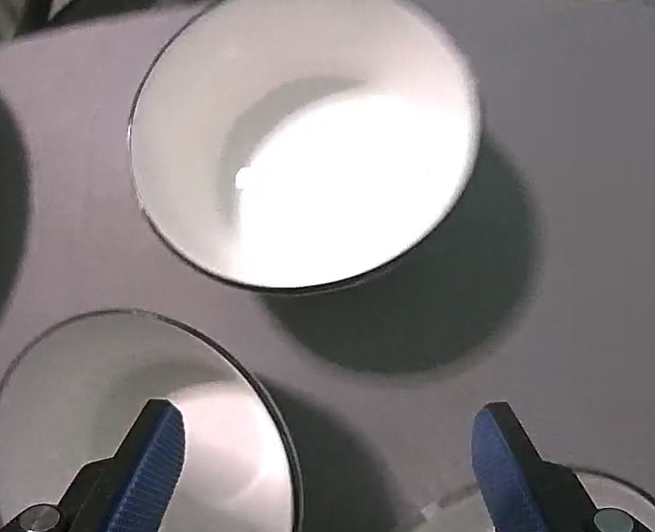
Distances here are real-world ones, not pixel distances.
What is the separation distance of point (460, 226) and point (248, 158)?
83 mm

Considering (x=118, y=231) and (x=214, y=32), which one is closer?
(x=214, y=32)

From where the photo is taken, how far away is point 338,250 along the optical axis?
19.5 centimetres

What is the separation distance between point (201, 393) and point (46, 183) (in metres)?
0.13

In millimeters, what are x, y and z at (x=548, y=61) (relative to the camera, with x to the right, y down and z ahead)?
(94, -87, 210)

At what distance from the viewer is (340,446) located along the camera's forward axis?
0.639 ft

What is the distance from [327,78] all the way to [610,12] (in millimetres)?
139

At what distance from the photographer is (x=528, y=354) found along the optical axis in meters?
0.19

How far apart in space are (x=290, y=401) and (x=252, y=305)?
0.127 feet

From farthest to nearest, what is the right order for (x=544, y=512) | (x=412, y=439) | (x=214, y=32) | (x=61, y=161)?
(x=61, y=161) > (x=412, y=439) > (x=214, y=32) > (x=544, y=512)

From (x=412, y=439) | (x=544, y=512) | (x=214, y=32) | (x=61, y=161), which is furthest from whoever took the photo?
(x=61, y=161)

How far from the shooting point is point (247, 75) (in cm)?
18.1

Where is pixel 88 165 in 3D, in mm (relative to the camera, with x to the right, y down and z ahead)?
(-107, -45, 228)

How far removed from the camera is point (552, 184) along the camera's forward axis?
20.1 centimetres

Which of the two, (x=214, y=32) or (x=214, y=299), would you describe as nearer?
(x=214, y=32)

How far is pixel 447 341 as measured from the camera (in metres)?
0.20

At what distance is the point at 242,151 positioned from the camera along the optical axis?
19.5 centimetres

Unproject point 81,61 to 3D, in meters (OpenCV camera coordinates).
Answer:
(-0.121, -0.101, 0.240)

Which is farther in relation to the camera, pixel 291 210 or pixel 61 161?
pixel 61 161

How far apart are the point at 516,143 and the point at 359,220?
7.1 centimetres

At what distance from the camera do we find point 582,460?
182mm

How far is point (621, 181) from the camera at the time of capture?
19.7 centimetres

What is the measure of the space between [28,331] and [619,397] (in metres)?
0.25
